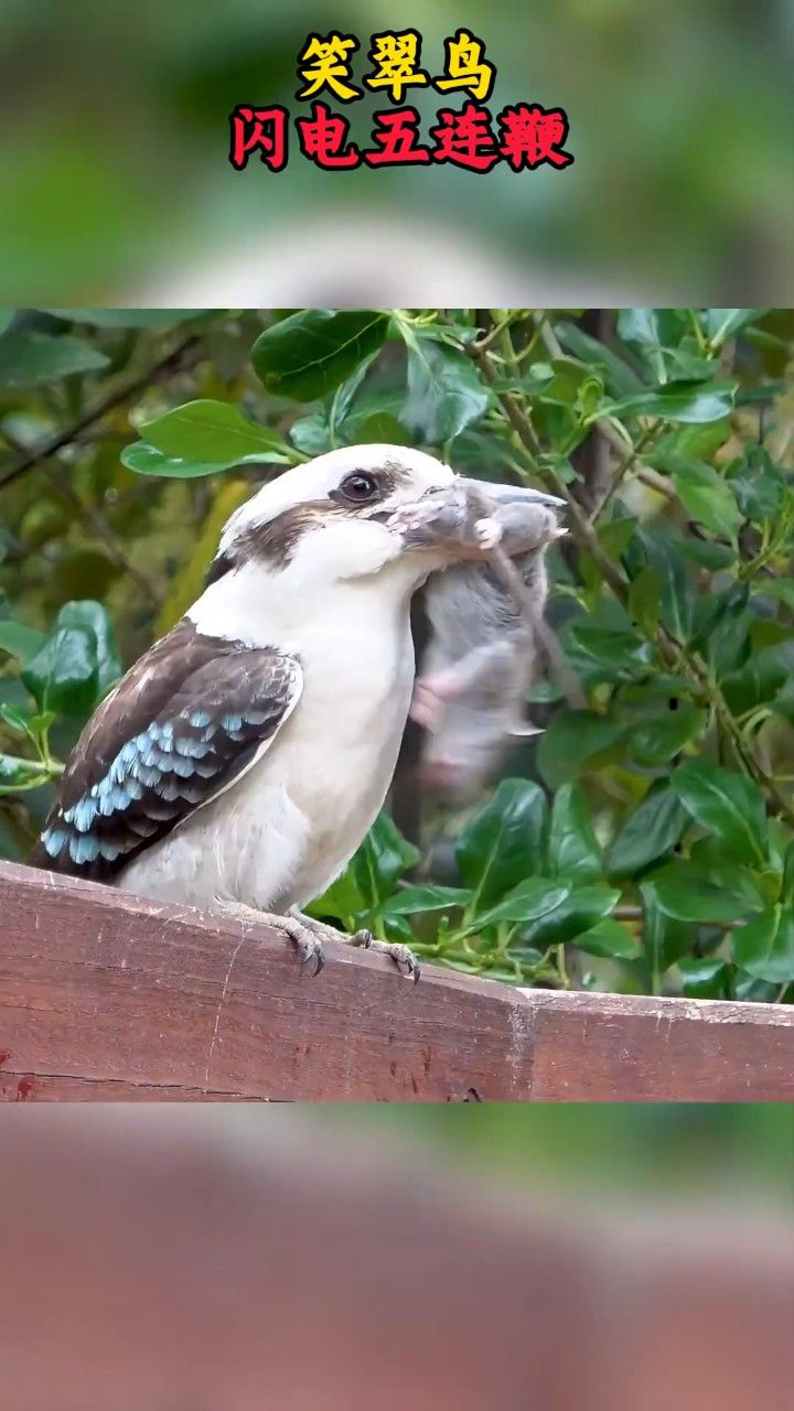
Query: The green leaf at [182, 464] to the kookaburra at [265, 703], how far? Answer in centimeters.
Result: 14.7 cm
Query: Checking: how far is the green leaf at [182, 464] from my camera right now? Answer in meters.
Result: 0.940 m
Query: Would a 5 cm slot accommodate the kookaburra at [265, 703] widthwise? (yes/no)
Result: no
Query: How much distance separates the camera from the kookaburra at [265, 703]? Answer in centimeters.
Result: 83.4 cm
